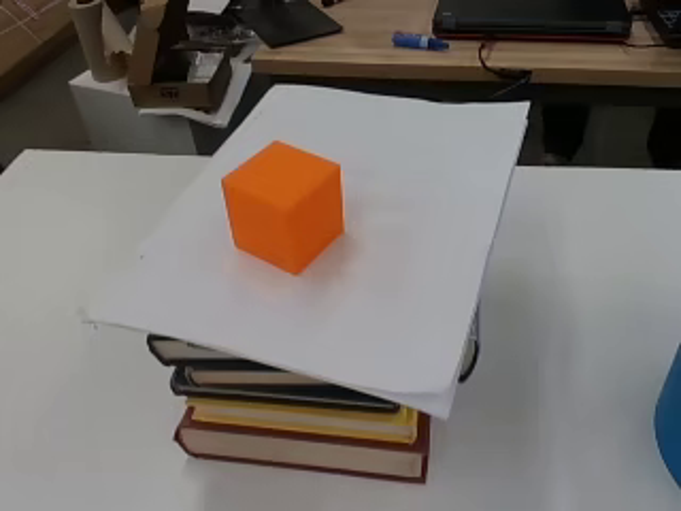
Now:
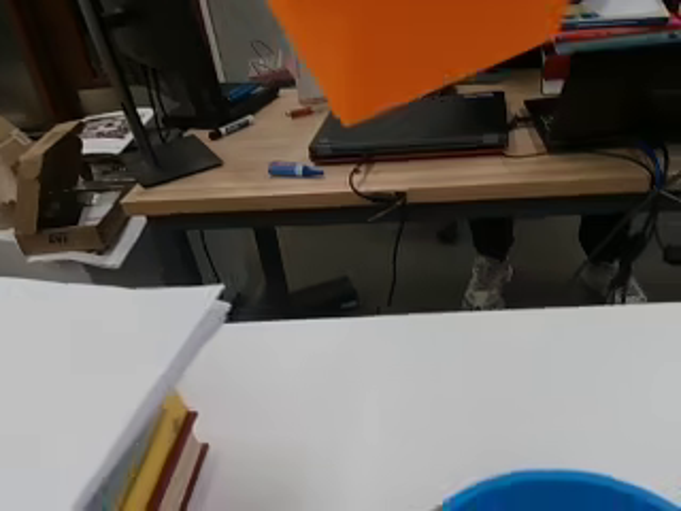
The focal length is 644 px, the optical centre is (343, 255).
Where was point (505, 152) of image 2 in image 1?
[626, 41]
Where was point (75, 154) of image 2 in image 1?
[183, 10]
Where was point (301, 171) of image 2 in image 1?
[426, 43]
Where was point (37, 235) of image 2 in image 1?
[150, 87]
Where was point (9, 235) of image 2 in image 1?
[116, 87]
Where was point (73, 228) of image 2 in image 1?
[185, 84]
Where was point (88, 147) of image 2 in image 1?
[193, 6]
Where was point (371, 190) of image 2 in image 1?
[499, 66]
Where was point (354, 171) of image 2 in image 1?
[482, 46]
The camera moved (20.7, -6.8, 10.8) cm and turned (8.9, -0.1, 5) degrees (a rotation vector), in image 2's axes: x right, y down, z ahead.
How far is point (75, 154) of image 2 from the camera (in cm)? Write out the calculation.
In image 1: (183, 10)
Lens distortion: small
With the camera's turn undone = (183, 10) rotated by (-8.9, 0.1, -5) degrees = (175, 133)
Disparity in x = 175 - 75 = 100 px
Pixels from centre = 175 - 343 = -168 px
Depth = (focal length * move right - pixels from centre * move ahead) / disparity = (644 * 20.7 - (-168) * 10.8) / 100 = (13330.8 - (-1814.4)) / 100 = 15145.2 / 100 = 151.5 cm
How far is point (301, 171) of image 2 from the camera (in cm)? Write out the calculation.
In image 1: (426, 43)
Lens distortion: small
With the camera's turn undone = (426, 43) rotated by (-8.9, 0.1, -5) degrees = (410, 143)
Disparity in x = 410 - 301 = 109 px
Pixels from centre = 410 - 343 = 67 px
Depth = (focal length * move right - pixels from centre * move ahead) / disparity = (644 * 20.7 - 67 * 10.8) / 109 = (13330.8 - 723.6) / 109 = 12607.2 / 109 = 115.7 cm
